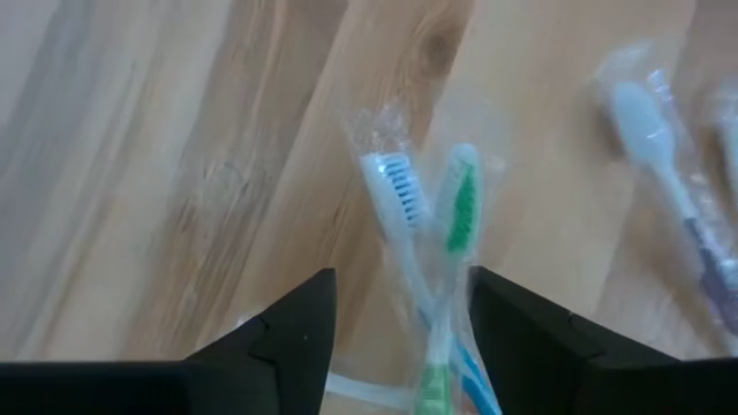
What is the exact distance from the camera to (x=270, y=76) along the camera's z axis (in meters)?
0.134

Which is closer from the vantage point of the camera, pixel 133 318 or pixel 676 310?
pixel 133 318

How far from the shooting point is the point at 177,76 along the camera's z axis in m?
0.130

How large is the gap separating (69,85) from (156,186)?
0.044m

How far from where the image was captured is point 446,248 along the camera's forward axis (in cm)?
13.3

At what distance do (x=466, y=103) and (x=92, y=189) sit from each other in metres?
0.138

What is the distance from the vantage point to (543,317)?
7.4cm

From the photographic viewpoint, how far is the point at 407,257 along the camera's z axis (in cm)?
13.2

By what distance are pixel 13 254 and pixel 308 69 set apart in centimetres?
11.7

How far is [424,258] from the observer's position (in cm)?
13.2

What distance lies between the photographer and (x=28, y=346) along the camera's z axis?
12.3 cm

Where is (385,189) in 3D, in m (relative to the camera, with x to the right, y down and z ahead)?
(0.005, -0.008, 0.130)

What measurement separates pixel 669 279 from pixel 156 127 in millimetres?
206

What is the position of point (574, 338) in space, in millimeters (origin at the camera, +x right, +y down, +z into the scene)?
(36, 22, 65)

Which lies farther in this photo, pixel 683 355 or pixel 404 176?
pixel 683 355

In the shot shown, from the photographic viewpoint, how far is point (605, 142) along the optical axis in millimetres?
149

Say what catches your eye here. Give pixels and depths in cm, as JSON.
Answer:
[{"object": "blue toothbrush", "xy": [398, 225], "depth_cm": 13.0}, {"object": "green toothbrush", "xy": [458, 232], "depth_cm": 13.4}]
